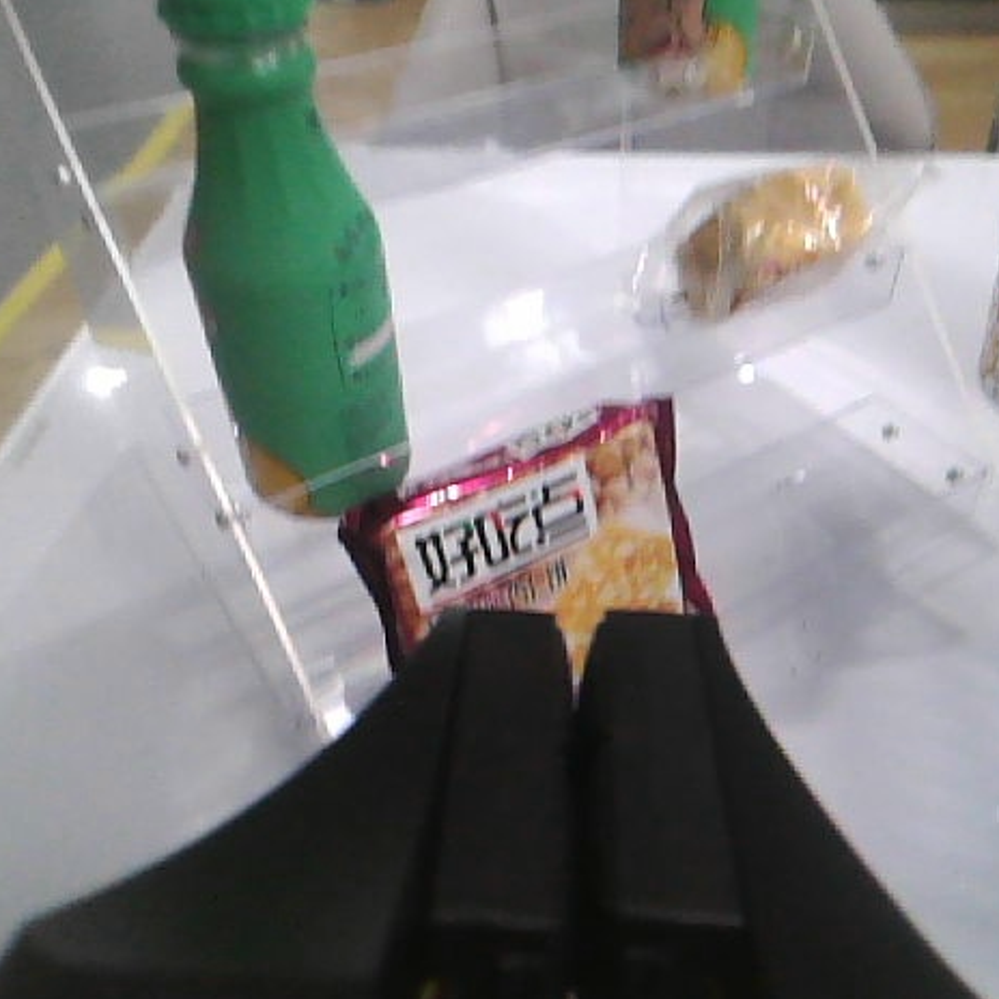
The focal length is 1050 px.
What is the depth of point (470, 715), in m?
0.094
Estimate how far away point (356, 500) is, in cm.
39.9
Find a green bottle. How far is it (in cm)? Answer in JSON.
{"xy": [285, 246], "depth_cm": 33.6}
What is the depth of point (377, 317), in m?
0.368
